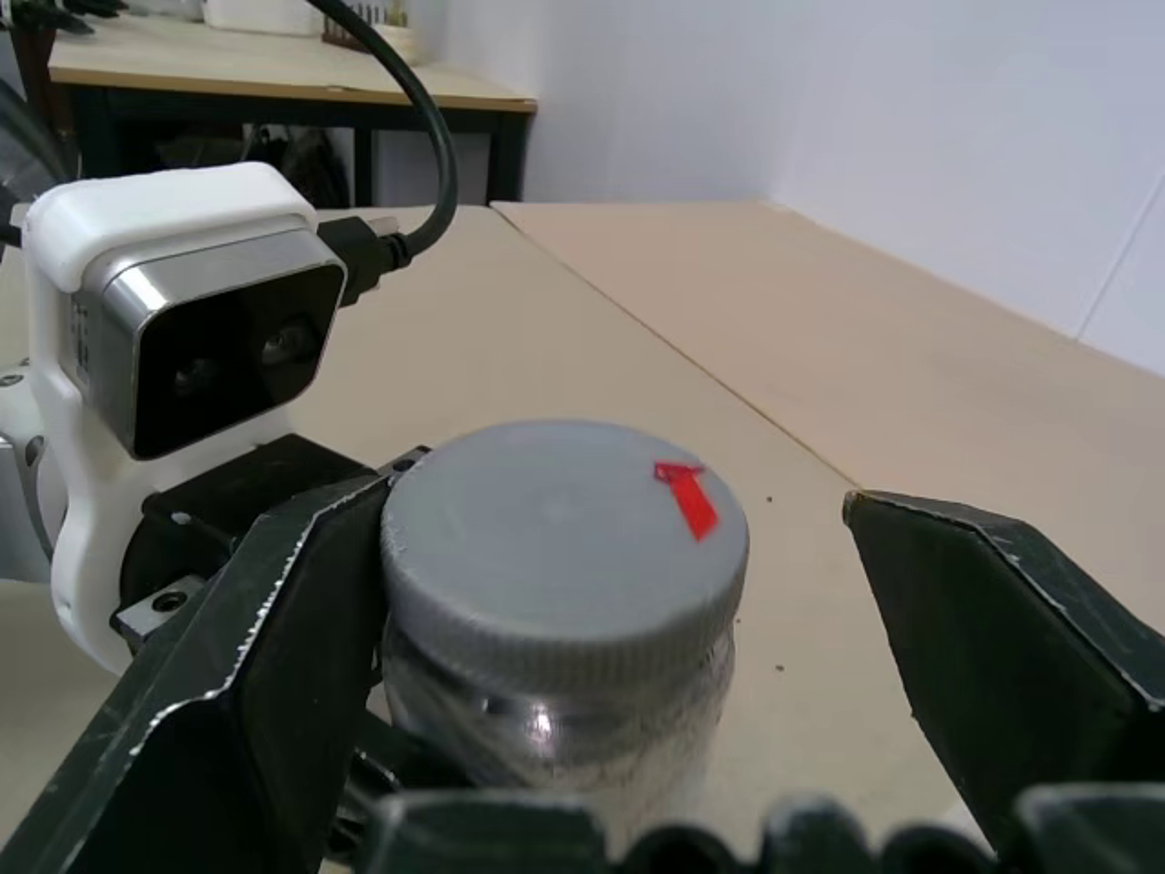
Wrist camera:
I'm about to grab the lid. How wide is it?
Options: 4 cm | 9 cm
4 cm
